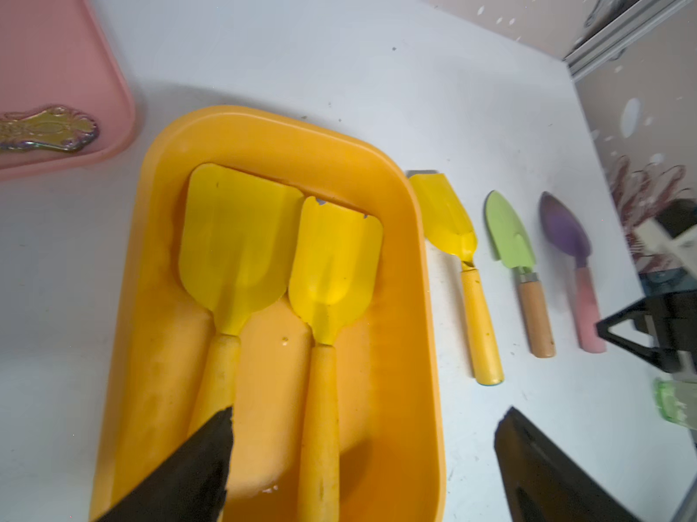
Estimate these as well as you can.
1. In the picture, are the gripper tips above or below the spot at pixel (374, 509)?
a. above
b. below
a. above
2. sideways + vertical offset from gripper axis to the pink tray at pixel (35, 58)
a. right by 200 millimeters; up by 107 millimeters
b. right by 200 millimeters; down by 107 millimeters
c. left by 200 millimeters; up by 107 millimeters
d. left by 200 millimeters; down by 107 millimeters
c. left by 200 millimeters; up by 107 millimeters
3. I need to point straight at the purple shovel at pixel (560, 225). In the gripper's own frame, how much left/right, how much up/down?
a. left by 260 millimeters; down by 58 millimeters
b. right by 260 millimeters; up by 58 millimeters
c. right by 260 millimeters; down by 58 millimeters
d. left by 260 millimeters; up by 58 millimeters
c. right by 260 millimeters; down by 58 millimeters
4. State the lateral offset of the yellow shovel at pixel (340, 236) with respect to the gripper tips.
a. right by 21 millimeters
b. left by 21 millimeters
b. left by 21 millimeters
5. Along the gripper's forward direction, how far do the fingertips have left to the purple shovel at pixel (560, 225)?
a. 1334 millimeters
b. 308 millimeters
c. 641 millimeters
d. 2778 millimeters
b. 308 millimeters
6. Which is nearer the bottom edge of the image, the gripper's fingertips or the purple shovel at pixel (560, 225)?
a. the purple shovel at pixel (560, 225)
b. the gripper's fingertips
b. the gripper's fingertips
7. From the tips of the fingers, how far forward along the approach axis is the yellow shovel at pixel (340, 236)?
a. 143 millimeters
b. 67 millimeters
a. 143 millimeters
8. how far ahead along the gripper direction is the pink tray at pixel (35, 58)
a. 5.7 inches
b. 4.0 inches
a. 5.7 inches
